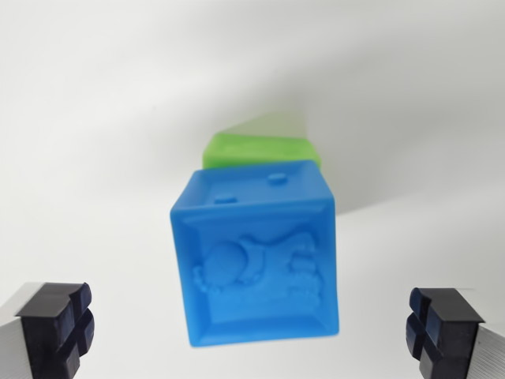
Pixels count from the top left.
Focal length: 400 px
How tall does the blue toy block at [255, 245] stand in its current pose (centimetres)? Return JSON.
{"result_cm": 10.6}
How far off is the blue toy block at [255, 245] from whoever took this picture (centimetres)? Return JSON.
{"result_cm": 13.5}
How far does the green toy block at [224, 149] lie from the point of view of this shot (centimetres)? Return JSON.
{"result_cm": 19.4}
